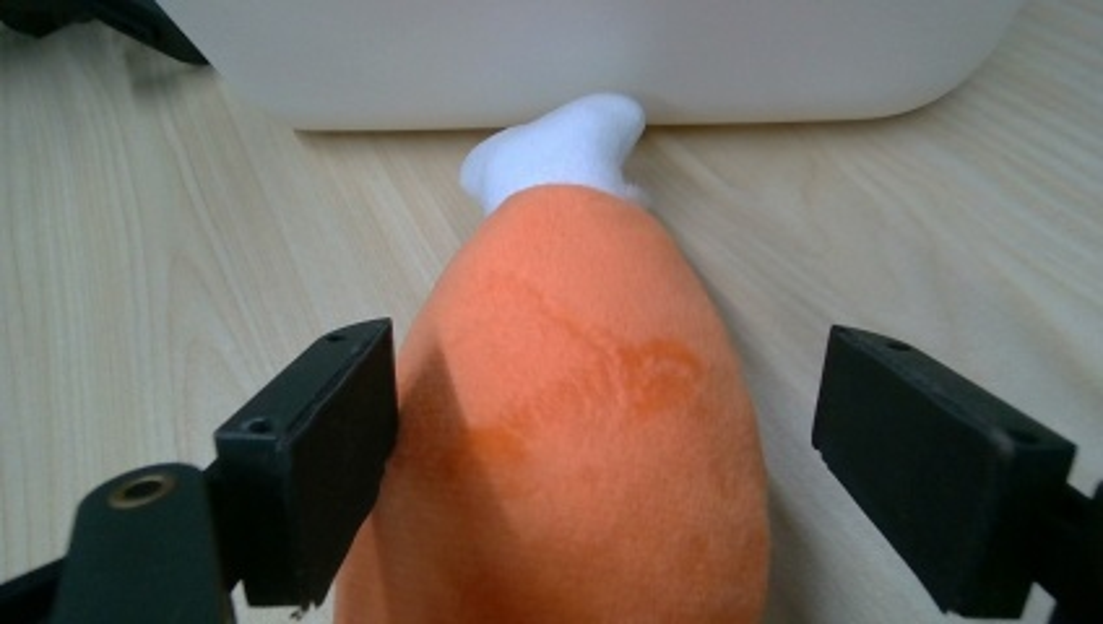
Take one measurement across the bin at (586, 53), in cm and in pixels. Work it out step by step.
Real size: about 22.3 cm
Edges: (214, 66), (976, 66)
Apparent size = 976 - 214 = 762 px
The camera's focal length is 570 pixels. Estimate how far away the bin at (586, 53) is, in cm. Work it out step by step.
Depth = focal length * real size / apparent size = 570 * 22.3 / 762 = 16.7 cm
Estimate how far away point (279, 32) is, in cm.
16.4
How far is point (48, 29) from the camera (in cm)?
30.0
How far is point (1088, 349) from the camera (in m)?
0.12
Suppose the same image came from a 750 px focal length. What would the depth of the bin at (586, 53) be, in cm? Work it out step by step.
Depth = focal length * real size / apparent size = 750 * 22.3 / 762 = 21.9 cm
